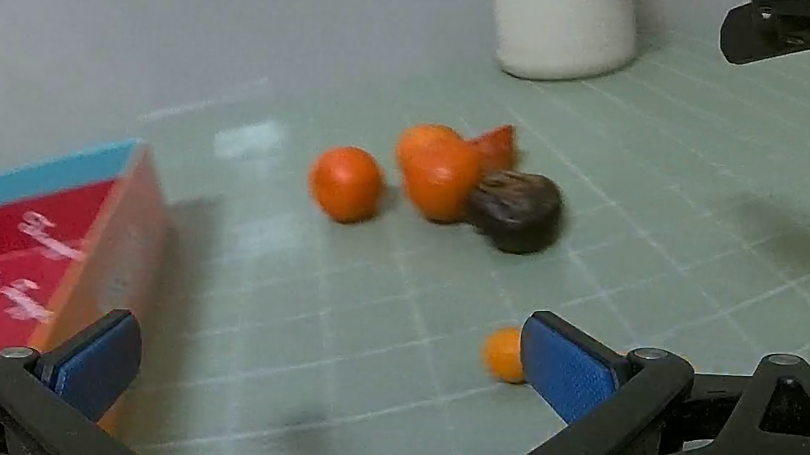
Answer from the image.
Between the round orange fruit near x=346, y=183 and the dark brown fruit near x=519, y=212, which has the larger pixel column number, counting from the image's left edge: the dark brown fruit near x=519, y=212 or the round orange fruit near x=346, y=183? the dark brown fruit
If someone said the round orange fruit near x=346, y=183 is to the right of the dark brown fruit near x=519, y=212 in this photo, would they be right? no
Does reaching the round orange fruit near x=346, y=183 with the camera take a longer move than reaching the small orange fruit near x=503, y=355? yes
